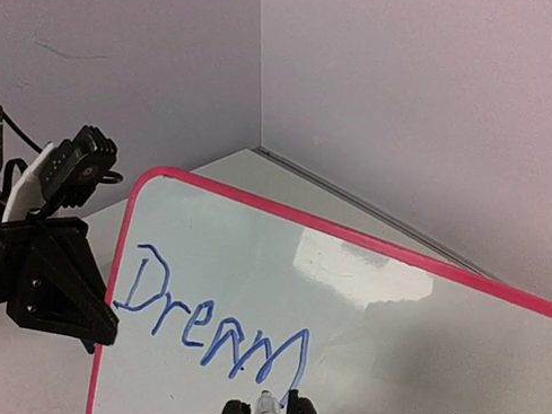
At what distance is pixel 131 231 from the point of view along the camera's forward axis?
0.728 feet

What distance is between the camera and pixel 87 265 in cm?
24.2

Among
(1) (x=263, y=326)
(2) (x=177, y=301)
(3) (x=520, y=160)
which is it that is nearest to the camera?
(1) (x=263, y=326)

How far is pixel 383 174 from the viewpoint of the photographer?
25.05 inches

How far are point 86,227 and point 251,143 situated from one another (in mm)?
576

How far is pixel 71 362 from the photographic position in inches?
15.14

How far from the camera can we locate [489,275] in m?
0.54

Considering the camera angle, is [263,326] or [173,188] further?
[173,188]

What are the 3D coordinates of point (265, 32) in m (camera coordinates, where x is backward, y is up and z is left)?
(-0.706, 0.341, 0.018)

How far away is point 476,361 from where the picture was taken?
0.14m

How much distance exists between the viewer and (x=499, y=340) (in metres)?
0.14

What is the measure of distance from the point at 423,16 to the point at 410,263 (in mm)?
444

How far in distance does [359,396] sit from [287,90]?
64.8 cm

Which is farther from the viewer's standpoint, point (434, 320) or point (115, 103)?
point (115, 103)

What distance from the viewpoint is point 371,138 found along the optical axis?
625 mm

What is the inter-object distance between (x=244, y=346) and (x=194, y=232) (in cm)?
6.5

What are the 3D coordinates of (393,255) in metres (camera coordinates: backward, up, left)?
(-0.160, -0.021, -0.050)

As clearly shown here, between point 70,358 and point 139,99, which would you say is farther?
point 139,99

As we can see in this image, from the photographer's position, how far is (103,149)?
0.739ft

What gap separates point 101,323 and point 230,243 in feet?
0.34

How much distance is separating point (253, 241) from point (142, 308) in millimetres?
83

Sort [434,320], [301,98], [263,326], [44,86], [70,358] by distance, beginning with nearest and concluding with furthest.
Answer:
[434,320] → [263,326] → [70,358] → [44,86] → [301,98]

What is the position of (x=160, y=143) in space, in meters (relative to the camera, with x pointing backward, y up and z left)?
(-0.684, 0.116, 0.210)
